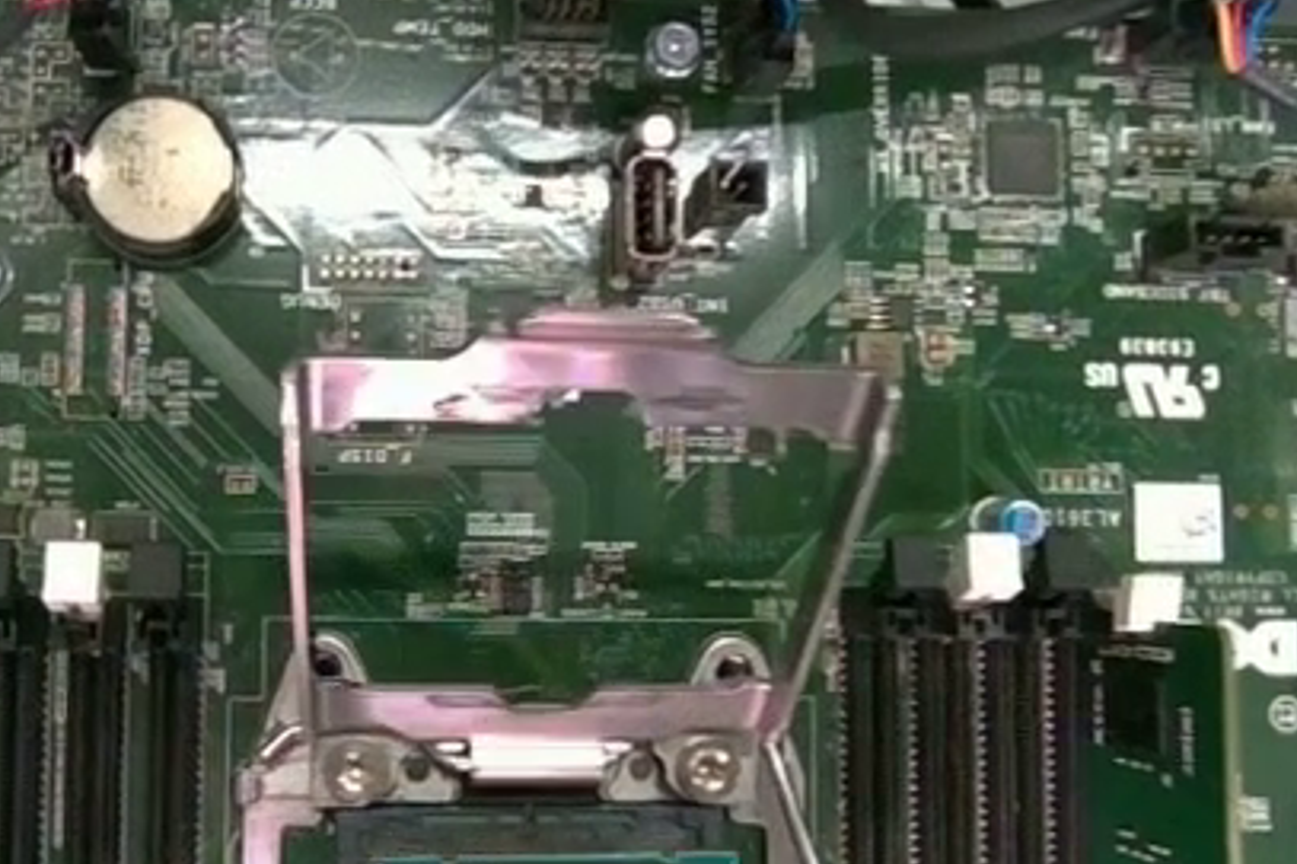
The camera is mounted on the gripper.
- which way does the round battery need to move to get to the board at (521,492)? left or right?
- right
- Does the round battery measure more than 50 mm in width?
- no
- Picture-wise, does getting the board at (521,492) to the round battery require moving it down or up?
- up
